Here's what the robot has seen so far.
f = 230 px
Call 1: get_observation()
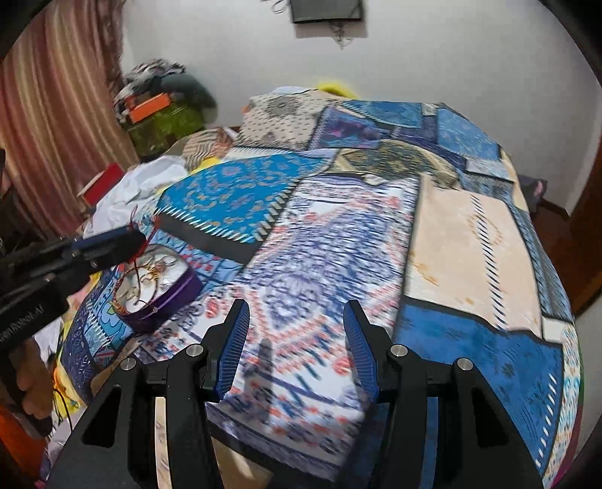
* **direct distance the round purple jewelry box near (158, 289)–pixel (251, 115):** 0.572 m
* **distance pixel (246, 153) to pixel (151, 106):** 1.158 m
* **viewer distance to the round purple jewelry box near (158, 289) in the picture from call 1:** 0.208 m
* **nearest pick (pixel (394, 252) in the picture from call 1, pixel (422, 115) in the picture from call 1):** pixel (394, 252) in the picture from call 1
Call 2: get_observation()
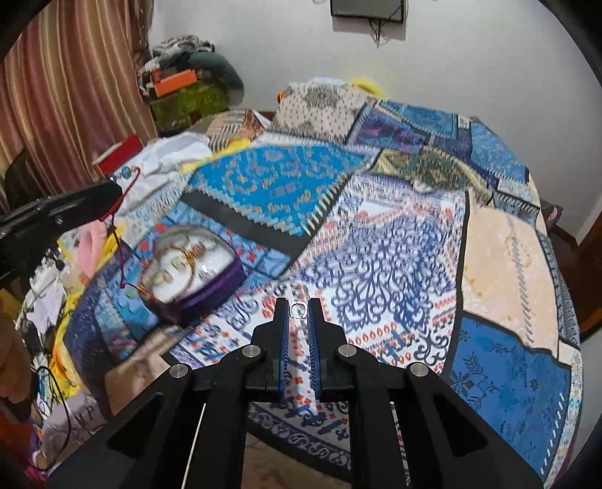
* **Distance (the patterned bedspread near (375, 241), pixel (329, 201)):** 0.108 m
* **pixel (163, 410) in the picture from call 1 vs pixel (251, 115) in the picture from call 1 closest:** pixel (163, 410) in the picture from call 1
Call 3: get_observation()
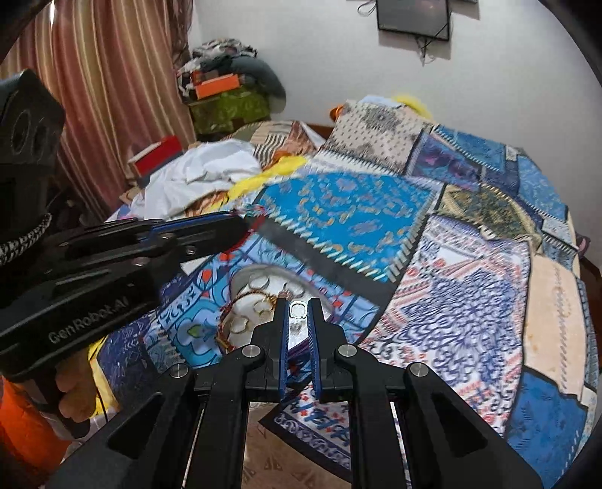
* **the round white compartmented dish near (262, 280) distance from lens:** 0.221 m
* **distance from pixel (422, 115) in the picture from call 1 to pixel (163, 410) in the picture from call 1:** 0.841 m
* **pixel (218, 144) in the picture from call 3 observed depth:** 0.864 m
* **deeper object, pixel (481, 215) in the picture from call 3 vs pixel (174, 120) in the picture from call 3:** pixel (174, 120) in the picture from call 3
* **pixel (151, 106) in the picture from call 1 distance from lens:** 1.078 m
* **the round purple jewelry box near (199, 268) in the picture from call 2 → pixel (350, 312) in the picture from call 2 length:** 0.139 m
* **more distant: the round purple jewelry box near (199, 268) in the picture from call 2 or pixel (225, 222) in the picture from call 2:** pixel (225, 222) in the picture from call 2
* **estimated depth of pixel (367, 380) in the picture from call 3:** 0.063 m
